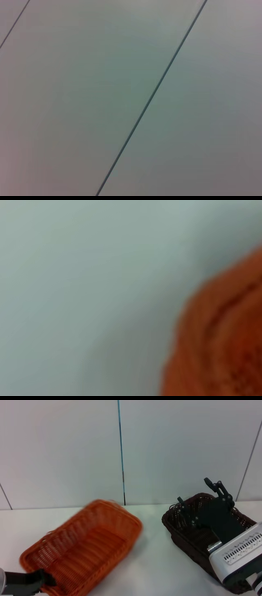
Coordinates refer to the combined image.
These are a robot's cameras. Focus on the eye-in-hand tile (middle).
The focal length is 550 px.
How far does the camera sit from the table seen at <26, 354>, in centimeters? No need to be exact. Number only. 22
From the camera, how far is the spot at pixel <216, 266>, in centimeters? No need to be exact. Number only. 29
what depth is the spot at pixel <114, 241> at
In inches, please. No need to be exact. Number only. 10
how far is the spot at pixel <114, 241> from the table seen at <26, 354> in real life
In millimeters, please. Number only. 73
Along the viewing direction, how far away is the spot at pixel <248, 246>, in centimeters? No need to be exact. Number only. 31
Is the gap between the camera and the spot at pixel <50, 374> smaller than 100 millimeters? no
